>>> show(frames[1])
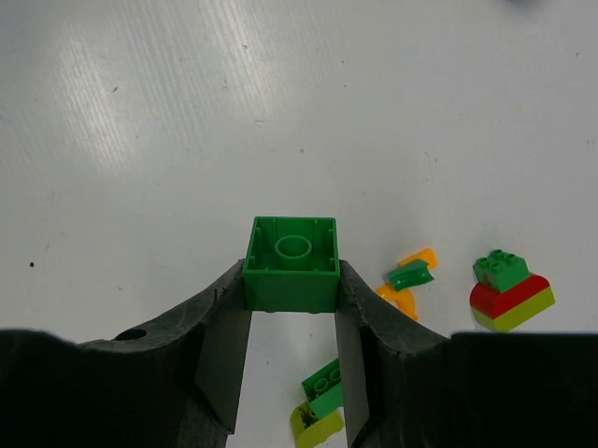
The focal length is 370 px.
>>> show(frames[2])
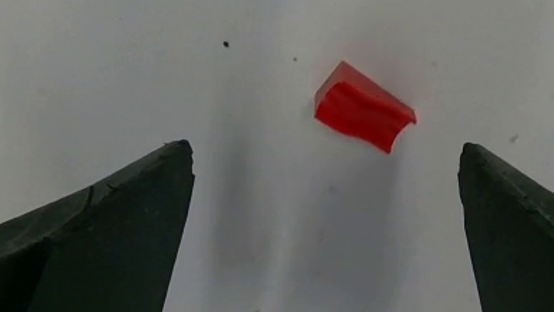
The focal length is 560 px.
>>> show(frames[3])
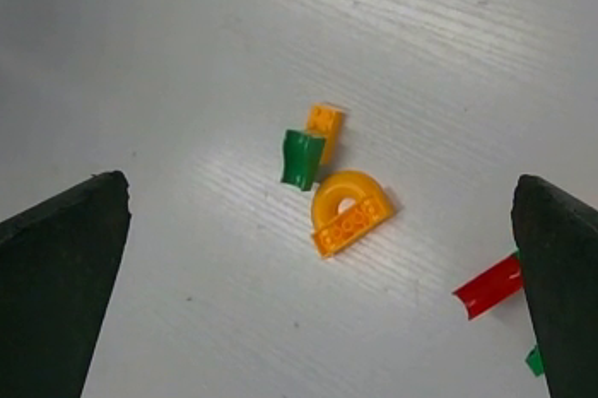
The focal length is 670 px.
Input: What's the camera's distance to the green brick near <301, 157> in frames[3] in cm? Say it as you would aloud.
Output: Thirty-seven centimetres
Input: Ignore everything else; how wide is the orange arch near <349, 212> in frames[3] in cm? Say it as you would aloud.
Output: Five centimetres
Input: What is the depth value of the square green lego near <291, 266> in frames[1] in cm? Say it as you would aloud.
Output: Thirteen centimetres
